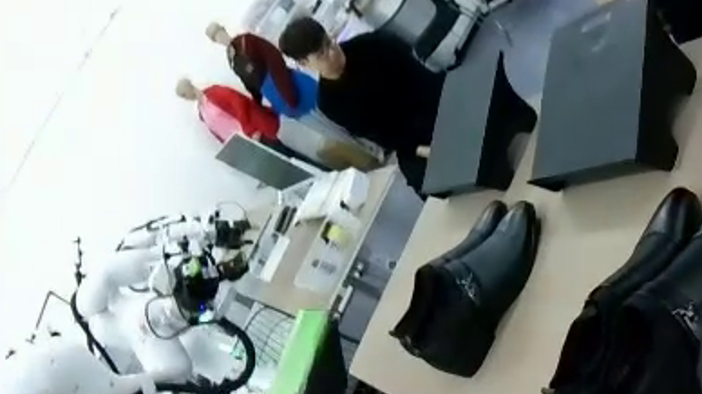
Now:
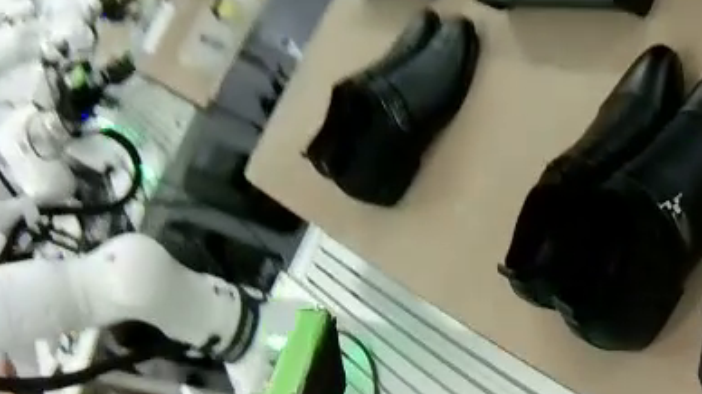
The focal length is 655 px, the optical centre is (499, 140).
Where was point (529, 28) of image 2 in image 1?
[579, 203]
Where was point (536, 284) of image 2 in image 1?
out of view
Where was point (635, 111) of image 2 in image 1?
[660, 246]
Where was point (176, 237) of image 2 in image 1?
out of view
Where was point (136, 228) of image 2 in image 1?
out of view
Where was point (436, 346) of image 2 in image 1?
out of view
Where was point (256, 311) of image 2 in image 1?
out of view
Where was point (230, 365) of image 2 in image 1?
out of view
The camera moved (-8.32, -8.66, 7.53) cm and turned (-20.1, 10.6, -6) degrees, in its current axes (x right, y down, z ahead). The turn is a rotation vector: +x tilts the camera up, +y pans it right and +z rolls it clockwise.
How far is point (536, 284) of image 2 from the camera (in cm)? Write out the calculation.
Match in image 1: out of view, so can't triangulate
Estimated depth ≈ 52.6 cm
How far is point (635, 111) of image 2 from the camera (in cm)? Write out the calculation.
Match in image 1: (660, 246)
Lens distortion: small
Without the rotation = (660, 246) rotated by (20.1, -10.6, 6) degrees = (535, 23)
Disparity in x = 535 − 635 = -100 px
Pixels from centre = 535 − 499 = 36 px
Depth = (focal length × move right − pixels from centre × move ahead) ÷ disparity = (655 × (-8.32) − 36 × 7.53) ÷ (-100) = (-5449.6 − 271.08) ÷ (-100) = -5720.68 ÷ (-100) = 57.2 cm
